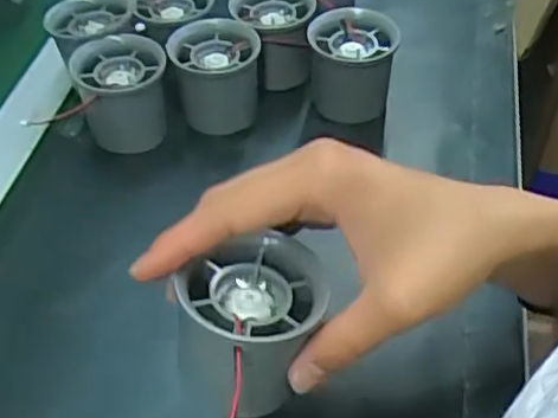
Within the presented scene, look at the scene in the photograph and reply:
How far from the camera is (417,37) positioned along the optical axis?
54.4cm

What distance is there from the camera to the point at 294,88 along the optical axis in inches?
19.66

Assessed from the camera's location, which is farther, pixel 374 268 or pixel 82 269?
pixel 82 269

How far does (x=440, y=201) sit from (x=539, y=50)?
305 mm

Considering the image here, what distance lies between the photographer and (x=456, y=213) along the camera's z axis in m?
0.26

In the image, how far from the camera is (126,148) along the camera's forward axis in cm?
45.4

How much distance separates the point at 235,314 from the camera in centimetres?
26.1

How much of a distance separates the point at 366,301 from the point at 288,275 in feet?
0.12

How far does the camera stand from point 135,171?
17.23 inches

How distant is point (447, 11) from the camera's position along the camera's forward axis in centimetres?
56.9

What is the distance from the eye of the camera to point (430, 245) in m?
0.25

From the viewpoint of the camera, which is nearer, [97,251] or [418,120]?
[97,251]

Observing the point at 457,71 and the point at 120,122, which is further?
the point at 457,71

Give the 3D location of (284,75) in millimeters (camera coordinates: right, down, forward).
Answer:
(4, -89, 487)

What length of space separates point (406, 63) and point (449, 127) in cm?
7.5

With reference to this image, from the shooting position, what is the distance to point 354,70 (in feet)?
1.44

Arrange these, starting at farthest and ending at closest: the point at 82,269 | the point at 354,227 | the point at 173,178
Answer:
the point at 173,178
the point at 82,269
the point at 354,227

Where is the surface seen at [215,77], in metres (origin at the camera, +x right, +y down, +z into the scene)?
(-0.038, -0.078, 0.435)

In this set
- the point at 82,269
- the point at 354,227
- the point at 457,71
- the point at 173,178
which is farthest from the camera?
the point at 457,71

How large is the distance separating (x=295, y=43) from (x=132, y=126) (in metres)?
0.12

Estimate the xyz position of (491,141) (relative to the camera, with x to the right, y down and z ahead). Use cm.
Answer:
(13.4, -4.3, 45.8)

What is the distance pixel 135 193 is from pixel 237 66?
3.85 inches

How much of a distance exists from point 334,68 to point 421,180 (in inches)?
7.50
